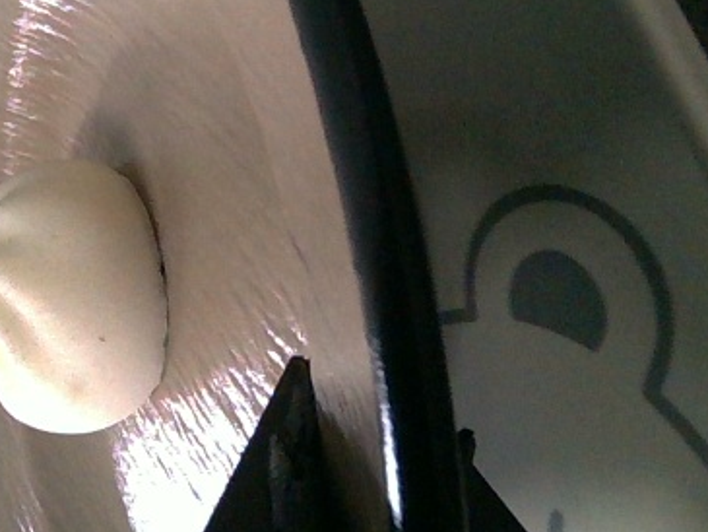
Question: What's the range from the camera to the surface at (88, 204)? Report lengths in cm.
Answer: 15.3

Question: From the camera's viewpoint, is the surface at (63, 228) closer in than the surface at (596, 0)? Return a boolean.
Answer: false

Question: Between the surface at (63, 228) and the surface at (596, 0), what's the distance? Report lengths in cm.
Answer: 10.5

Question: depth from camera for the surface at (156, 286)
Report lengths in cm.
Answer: 15.8

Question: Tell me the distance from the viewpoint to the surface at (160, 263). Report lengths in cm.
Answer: 16.0

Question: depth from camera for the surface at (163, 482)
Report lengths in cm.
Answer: 16.9

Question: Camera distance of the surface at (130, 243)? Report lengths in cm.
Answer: 15.5

